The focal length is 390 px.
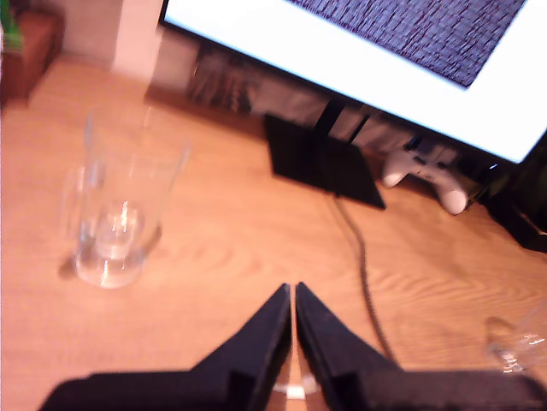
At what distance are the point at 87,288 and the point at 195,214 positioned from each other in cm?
13.2

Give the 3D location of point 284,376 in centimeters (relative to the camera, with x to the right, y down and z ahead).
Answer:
(0.0, 4.5, 10.8)

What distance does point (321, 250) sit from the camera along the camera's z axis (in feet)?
1.436

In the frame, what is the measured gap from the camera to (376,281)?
0.438m

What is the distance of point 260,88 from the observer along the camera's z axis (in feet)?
2.027

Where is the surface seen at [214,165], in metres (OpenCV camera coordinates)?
(-0.084, -0.059, 0.473)

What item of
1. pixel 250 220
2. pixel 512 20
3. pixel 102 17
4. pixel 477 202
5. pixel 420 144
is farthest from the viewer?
pixel 477 202

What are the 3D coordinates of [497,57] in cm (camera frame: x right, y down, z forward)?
(27.1, -19.8, 49.4)

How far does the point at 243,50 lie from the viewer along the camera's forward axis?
1.487 feet

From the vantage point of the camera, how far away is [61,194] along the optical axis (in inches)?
13.18

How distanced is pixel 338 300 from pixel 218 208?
157 mm

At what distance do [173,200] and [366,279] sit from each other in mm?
224

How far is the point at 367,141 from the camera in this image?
0.731 m

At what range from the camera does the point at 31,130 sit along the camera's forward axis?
0.379m

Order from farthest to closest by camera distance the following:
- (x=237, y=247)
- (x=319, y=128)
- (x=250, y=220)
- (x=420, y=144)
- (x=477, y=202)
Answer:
1. (x=477, y=202)
2. (x=420, y=144)
3. (x=319, y=128)
4. (x=250, y=220)
5. (x=237, y=247)

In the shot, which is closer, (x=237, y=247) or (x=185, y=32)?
(x=237, y=247)

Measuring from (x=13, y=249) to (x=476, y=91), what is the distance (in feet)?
1.787

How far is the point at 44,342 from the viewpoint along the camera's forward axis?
0.798 ft

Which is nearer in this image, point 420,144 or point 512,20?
point 512,20

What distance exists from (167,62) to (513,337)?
1.920ft

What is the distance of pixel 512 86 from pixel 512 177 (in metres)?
0.253

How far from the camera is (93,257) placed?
301 mm
